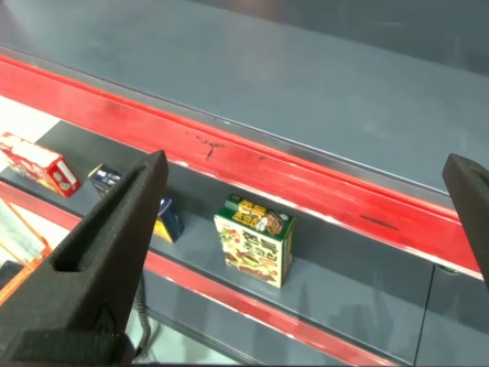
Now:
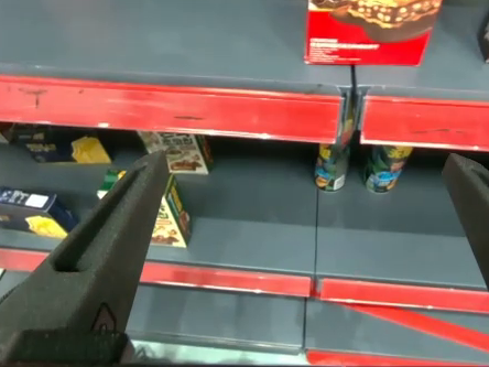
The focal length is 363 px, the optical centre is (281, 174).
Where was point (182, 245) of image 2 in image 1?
[277, 285]
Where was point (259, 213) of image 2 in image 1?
[364, 272]
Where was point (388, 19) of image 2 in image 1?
out of view
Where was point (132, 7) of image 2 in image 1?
[328, 58]
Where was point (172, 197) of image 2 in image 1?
[287, 242]
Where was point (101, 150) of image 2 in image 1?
hidden
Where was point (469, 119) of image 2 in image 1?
out of view
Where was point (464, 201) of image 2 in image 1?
on the gripper
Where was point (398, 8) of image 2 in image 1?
out of view
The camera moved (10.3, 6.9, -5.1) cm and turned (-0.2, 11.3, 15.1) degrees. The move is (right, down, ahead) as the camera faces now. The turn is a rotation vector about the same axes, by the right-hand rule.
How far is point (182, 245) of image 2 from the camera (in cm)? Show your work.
Match in image 1: (277, 285)
Lens distortion: small
Corrected for the turn = (277, 285) rotated by (0.2, -11.3, -15.1) degrees = (235, 292)
Shift in x = 235 − 182 = 53 px
Pixels from centre = 235 − 281 = -46 px
Depth = (focal length × move right − pixels from centre × move ahead) ÷ shift = (363 × 10.3 − (-46) × (-5.1)) ÷ 53 = (3738.9 − 234.6) ÷ 53 = 3504.3 ÷ 53 = 66.1 cm
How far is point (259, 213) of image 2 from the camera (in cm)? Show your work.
Match in image 1: (364, 272)
Lens distortion: small
Corrected for the turn = (364, 272) rotated by (0.2, -11.3, -15.1) degrees = (313, 253)
Shift in x = 313 − 259 = 54 px
Pixels from centre = 313 − 281 = 32 px
Depth = (focal length × move right − pixels from centre × move ahead) ÷ shift = (363 × 10.3 − 32 × (-5.1)) ÷ 54 = (3738.9 − (-163.2)) ÷ 54 = 3902.1 ÷ 54 = 72.3 cm
